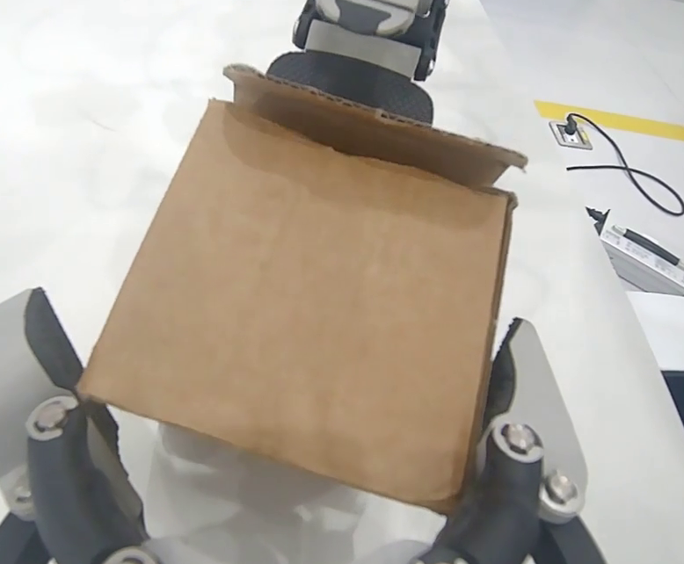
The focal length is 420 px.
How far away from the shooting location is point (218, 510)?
13.5 centimetres

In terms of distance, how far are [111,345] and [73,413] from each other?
15 millimetres

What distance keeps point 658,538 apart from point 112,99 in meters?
0.350

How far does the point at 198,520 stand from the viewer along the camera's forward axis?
132mm

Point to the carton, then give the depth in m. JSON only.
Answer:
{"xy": [317, 321], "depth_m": 0.094}

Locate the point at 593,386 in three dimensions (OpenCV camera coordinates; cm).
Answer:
(11.7, 4.9, 20.5)

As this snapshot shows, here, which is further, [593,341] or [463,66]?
[463,66]

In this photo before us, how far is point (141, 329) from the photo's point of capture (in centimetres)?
8.3

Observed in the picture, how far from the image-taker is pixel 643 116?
1645 millimetres

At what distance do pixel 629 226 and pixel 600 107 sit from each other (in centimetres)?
60.9

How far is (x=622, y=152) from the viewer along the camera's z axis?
1475 millimetres

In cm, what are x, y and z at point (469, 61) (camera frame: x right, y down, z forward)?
(10.7, -18.5, 37.0)

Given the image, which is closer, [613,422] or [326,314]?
[326,314]

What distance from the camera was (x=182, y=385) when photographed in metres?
0.080

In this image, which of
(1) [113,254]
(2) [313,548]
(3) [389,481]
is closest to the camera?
(3) [389,481]

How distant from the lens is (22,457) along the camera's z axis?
7.1cm

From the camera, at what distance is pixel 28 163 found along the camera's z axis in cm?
20.4

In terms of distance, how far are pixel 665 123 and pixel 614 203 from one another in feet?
2.073
